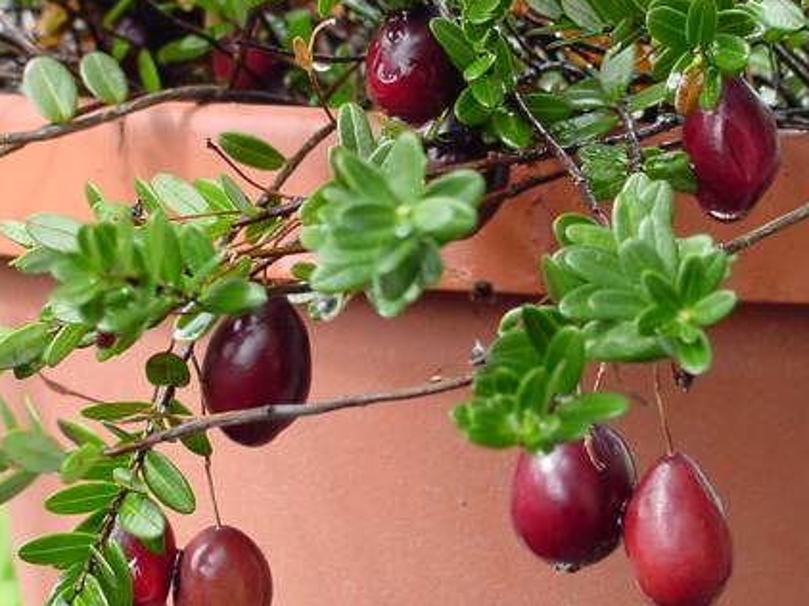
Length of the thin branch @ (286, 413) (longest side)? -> approx. 43 mm
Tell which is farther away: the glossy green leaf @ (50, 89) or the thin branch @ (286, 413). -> the glossy green leaf
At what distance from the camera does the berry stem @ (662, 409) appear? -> approx. 272 mm
